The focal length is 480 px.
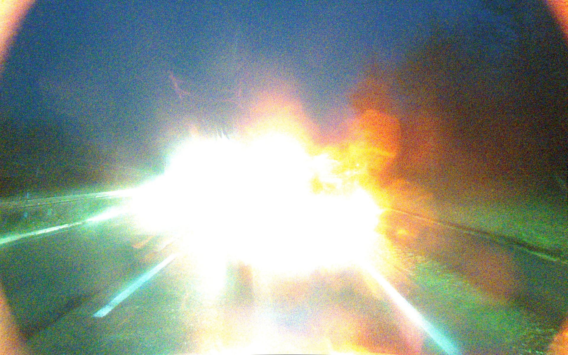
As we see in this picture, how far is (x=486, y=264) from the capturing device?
7877 mm

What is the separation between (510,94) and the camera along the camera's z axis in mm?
17667

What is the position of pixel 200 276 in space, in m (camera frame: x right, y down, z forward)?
(-1.34, 1.47, 7.25)

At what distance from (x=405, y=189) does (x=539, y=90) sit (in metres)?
14.1

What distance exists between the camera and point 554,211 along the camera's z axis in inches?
518

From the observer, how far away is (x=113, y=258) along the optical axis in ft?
28.5

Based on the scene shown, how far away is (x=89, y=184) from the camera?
4094 centimetres

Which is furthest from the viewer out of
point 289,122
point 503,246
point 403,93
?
point 403,93

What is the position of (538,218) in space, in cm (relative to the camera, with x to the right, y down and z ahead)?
(700, 116, 1338)

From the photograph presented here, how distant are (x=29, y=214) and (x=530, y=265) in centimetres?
1165

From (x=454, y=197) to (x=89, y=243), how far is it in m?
15.6

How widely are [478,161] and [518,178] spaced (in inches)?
140

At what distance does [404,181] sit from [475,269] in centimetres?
2450

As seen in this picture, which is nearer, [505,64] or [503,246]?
[503,246]

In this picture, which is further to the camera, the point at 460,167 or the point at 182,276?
the point at 460,167

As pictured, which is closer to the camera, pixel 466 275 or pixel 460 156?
pixel 466 275

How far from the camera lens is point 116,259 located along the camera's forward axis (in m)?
8.56

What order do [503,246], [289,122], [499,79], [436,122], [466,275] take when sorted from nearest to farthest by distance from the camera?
[289,122] → [466,275] → [503,246] → [499,79] → [436,122]

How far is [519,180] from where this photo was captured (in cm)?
1701

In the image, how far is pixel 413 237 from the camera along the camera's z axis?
11.6 m

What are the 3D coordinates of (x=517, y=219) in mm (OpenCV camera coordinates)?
(6812, 1275, 14220)

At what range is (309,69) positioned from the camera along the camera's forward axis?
644 centimetres

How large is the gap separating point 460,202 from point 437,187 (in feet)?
18.0
